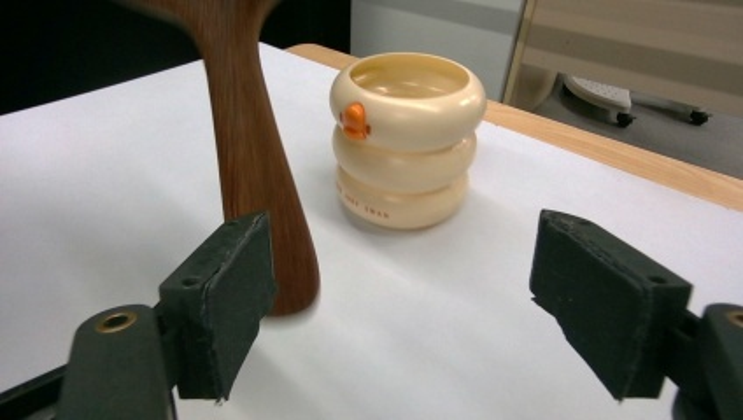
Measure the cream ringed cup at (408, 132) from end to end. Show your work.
Actual size: about 12.6 cm
Endpoints: (408, 53), (408, 230)
Size in pixels = 230 - 53 = 177 px
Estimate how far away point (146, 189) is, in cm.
31.1
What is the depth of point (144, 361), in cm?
5.4
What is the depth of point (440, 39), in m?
1.500
